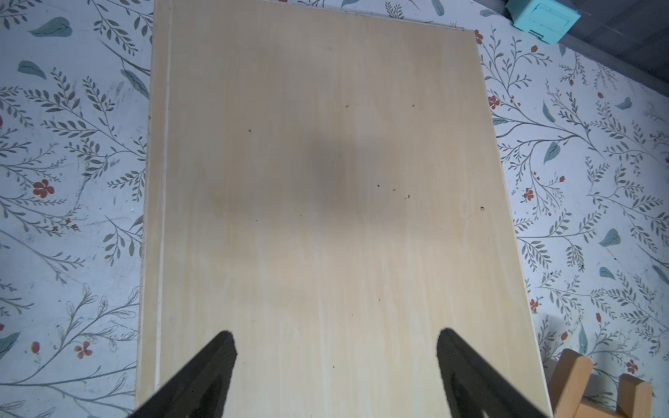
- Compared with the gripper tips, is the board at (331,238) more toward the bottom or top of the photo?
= top
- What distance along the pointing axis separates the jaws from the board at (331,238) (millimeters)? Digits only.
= 91
